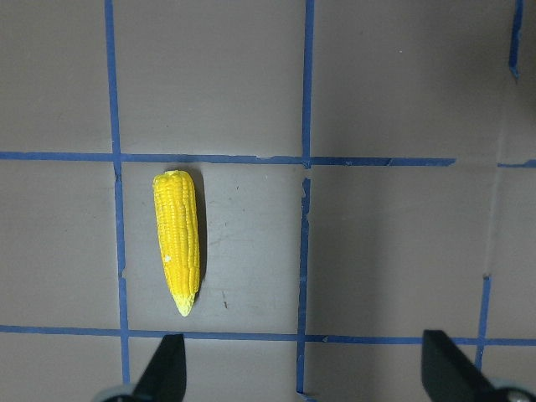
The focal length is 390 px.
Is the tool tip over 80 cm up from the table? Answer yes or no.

No

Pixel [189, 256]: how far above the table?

Its height is 3.8 cm.

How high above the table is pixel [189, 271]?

It's 3.7 cm up.

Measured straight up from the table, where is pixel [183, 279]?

Its height is 4.1 cm.

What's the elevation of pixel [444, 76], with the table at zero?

It's 0.0 cm up.

